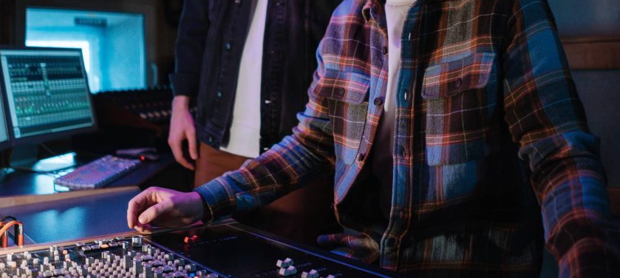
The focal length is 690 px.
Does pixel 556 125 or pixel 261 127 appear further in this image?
pixel 261 127

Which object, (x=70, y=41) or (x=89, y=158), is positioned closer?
(x=89, y=158)

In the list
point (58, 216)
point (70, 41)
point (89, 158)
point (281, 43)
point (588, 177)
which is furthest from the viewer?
point (70, 41)

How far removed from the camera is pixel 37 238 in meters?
1.45

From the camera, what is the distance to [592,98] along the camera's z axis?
2050mm

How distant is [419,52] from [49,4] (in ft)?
8.46

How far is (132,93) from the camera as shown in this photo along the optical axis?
3.26 metres

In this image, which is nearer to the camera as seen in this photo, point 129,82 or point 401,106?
point 401,106

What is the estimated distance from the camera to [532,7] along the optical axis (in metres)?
1.34

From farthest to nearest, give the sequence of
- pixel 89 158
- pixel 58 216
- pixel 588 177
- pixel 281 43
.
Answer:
pixel 89 158 → pixel 281 43 → pixel 58 216 → pixel 588 177

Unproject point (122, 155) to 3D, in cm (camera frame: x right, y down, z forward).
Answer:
(-79, 7, 292)

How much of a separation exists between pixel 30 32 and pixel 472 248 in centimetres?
280

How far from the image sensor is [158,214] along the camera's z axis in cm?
137

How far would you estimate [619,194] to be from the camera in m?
2.00

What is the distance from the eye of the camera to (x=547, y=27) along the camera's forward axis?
1.30 metres

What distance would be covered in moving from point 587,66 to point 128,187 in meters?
1.40

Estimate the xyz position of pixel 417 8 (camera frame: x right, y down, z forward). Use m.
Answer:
(0.23, -0.28, 1.48)

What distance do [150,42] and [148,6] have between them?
21 centimetres

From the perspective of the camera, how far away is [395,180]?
145cm

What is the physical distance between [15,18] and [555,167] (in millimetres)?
2894

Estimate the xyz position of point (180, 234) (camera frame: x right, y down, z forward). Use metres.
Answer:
(-0.26, 0.19, 1.38)

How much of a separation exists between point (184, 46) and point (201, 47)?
64mm

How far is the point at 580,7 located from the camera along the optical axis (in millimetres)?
2059
